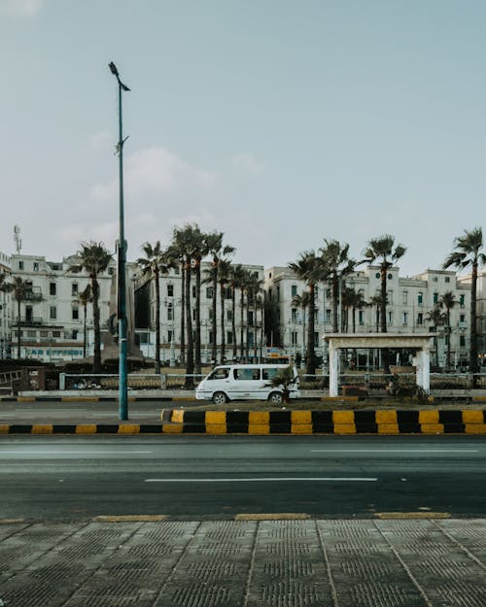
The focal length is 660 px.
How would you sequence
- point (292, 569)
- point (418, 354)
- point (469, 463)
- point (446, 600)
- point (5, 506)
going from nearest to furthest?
point (446, 600), point (292, 569), point (5, 506), point (469, 463), point (418, 354)

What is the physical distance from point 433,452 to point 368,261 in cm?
3949

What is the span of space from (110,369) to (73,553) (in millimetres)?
47942

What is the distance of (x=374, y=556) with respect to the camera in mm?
5832

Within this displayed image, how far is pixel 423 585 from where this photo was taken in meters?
4.98

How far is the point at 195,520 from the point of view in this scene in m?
7.53

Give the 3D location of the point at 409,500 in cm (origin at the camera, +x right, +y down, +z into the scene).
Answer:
(215, 254, 849)

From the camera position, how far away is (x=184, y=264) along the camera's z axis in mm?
51312

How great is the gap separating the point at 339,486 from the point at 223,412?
8.33 meters

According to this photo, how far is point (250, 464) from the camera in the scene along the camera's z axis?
11695 mm

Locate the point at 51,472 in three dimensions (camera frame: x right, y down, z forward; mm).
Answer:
(-3197, 2816, 10969)

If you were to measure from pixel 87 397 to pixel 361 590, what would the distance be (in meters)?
30.3

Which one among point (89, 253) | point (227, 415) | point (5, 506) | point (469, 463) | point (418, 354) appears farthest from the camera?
point (89, 253)

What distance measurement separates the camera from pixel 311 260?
2110 inches

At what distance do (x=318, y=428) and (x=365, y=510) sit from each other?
9.56m

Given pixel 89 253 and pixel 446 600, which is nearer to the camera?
pixel 446 600

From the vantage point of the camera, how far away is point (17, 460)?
40.4ft

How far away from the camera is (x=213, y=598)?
4781mm

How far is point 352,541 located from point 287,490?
294cm

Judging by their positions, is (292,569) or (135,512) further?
(135,512)

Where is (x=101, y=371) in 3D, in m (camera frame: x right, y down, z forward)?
(-10.88, 5.24, 50.69)

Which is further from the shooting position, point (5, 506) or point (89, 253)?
point (89, 253)

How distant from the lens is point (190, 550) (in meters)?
6.14
